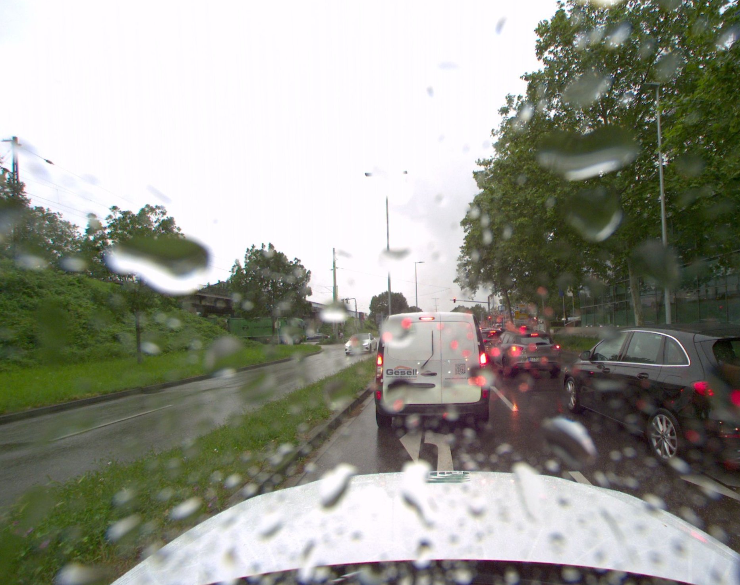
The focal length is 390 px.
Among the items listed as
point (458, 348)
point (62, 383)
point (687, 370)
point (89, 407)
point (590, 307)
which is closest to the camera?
point (687, 370)

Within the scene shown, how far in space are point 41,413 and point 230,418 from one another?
5.79 metres

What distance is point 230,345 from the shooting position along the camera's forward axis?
106ft

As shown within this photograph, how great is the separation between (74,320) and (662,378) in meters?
27.6

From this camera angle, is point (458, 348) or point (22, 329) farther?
point (22, 329)

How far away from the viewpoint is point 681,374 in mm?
3461

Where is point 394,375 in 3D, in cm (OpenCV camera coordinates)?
(40, 120, 555)

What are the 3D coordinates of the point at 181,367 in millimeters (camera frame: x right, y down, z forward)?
(-8552, 3514, 19490)

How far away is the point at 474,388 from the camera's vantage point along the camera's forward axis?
208 inches

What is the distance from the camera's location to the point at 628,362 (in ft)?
14.2

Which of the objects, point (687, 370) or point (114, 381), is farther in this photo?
point (114, 381)

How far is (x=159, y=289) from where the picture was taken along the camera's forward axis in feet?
75.1

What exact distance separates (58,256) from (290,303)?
5942cm

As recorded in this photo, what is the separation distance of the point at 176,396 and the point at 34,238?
68857mm

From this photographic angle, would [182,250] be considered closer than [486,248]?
Yes

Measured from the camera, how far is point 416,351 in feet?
18.2

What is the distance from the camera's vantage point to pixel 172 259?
733 inches

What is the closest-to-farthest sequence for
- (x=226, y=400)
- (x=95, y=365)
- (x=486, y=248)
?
1. (x=226, y=400)
2. (x=95, y=365)
3. (x=486, y=248)

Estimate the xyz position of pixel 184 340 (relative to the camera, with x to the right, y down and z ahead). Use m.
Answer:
(-12.26, 3.35, 28.62)

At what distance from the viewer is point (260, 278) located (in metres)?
35.6

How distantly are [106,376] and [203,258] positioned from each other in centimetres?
751

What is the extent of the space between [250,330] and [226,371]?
35617 millimetres

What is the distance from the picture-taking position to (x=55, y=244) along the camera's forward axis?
79111 millimetres
